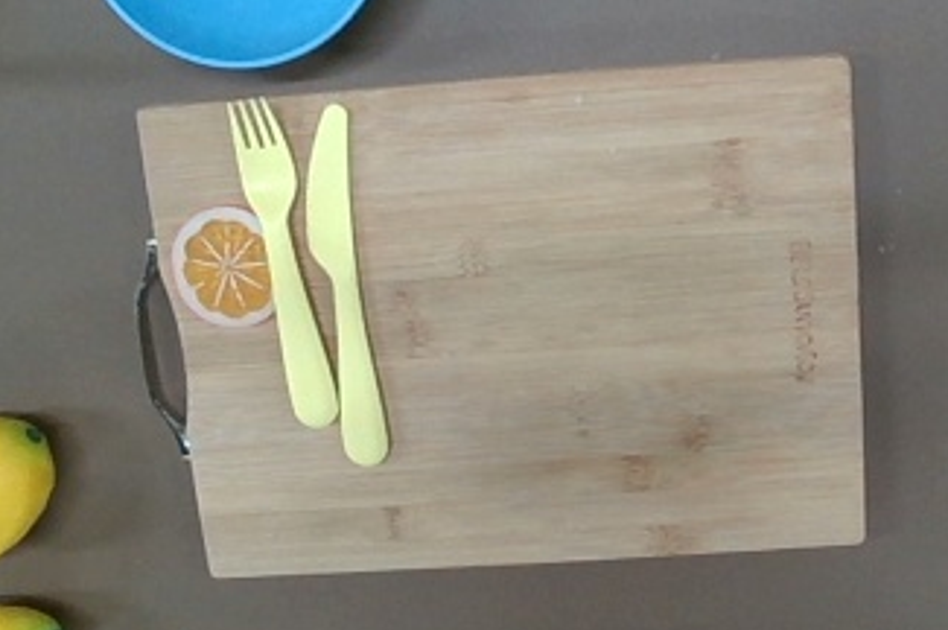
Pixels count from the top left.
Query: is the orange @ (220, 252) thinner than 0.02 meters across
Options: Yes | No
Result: No
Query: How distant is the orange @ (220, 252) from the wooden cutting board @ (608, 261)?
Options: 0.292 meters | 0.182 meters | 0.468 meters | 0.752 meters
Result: 0.182 meters
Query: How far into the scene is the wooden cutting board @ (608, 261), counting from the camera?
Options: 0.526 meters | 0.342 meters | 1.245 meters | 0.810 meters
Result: 0.526 meters
